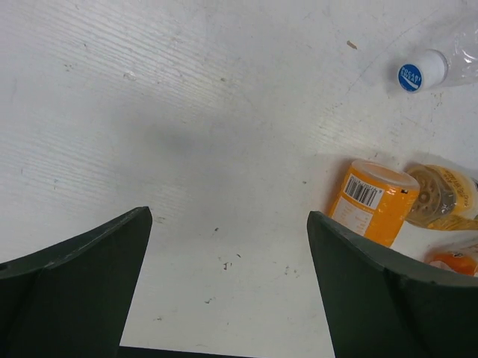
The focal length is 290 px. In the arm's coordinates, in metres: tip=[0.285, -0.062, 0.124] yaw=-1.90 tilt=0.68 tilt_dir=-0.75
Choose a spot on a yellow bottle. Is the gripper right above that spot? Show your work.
Yellow bottle: at (445, 205)
Going straight down, the gripper lands at: (192, 169)
Error right in the picture ≈ 0.228 m
Error up in the picture ≈ -0.036 m
Picture right, in the arm's axes = (cos(yaw), sin(yaw)) = (cos(-1.90), sin(-1.90)) = (-0.323, -0.946)
Picture up, in the arm's axes = (-sin(yaw), cos(yaw)) = (0.946, -0.323)
Move = error right × picture right + error up × picture up = 0.228 × (-0.323, -0.946) + (-0.036) × (0.946, -0.323) = (-0.108, -0.204) m
Target = tip + move = (0.285, -0.062) + (-0.108, -0.204) = (0.177, -0.266) m
Distance to move = √((-0.108)² + (-0.204)²) = 0.231 m
Lined up (within 0.02 m)? 0.231 ≥ 0.02, so no
